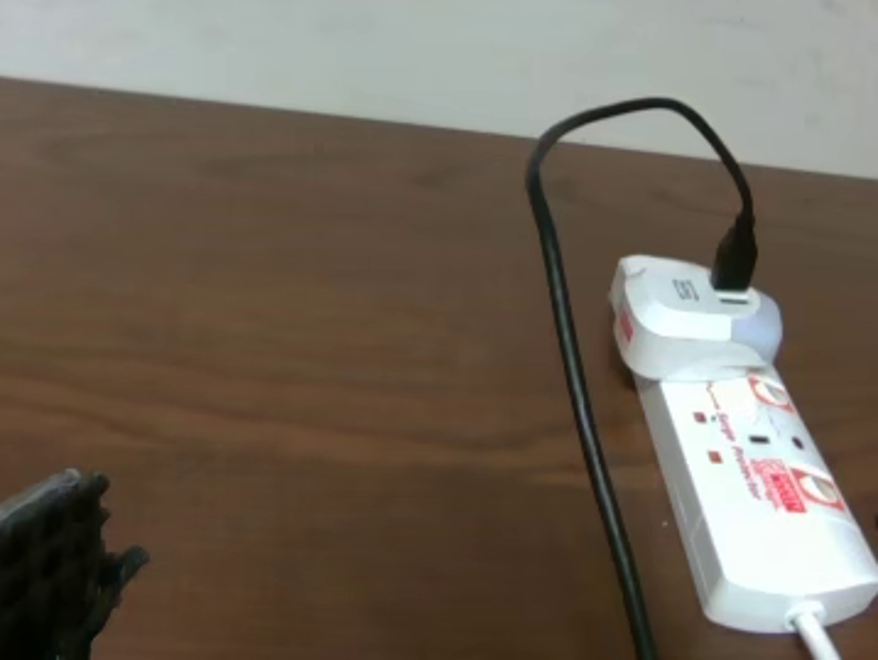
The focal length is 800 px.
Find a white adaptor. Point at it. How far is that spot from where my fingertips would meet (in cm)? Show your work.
Where the fingertips would meet: at (481, 546), depth ~ 9.5 cm
White adaptor: at (781, 560), depth ~ 27.3 cm
Ahead = object depth - fingertip depth = 27.3 - 9.5 = 17.8 cm
Right of the fingertips ~ 10.3 cm
Down from the fingertips ~ 7.1 cm
Total distance = sqrt(ahead**2 + right**2 + down**2) = sqrt(17.8**2 + 10.3**2 + 7.1**2) = 21.8 cm
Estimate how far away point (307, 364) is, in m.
0.36
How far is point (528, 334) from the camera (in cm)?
39.9
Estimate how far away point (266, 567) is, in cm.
26.9
